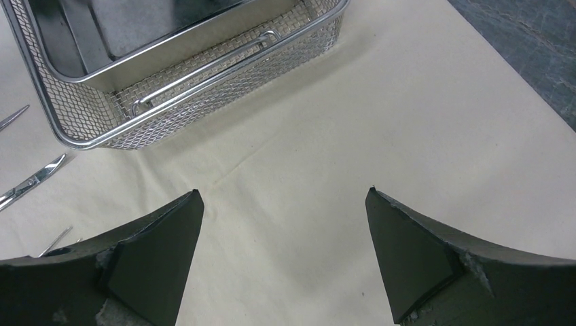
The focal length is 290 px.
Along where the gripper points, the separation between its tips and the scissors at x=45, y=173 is 92 mm.
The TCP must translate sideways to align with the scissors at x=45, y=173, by 236 mm left.
